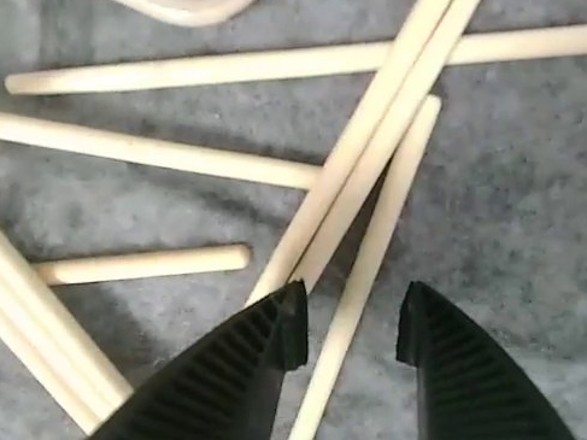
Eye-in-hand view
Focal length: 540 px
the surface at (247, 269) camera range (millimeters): 130
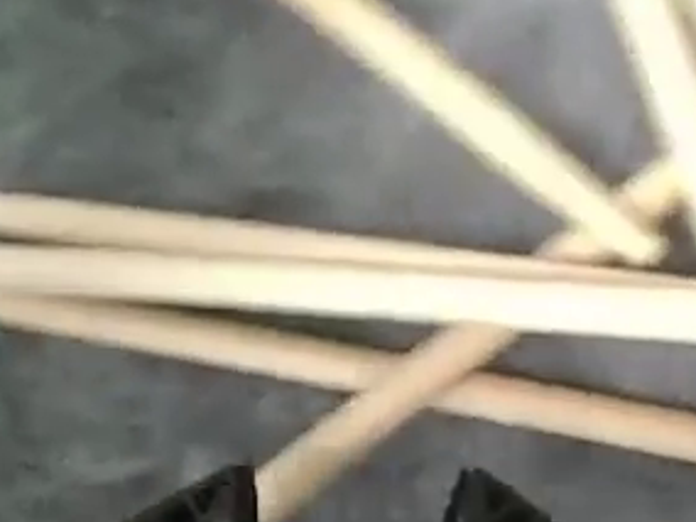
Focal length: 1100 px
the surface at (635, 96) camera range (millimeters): 130
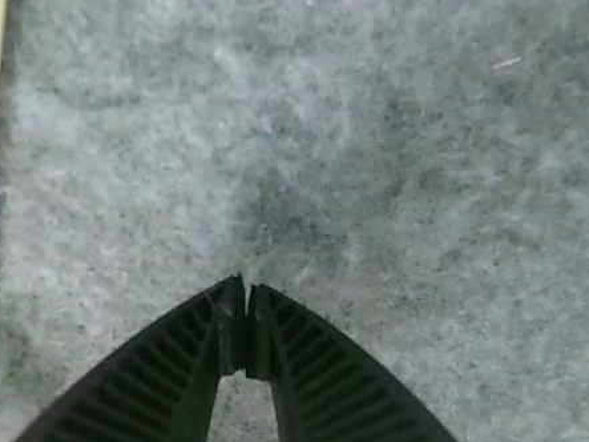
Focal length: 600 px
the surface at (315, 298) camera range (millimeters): 131
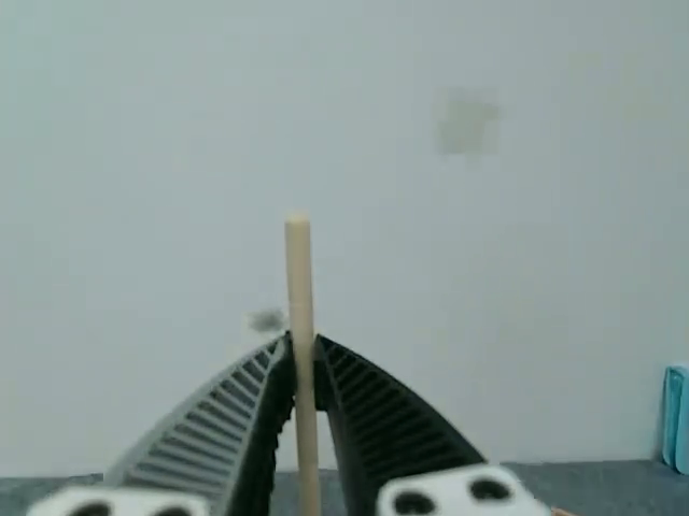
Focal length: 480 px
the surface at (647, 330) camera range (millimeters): 511
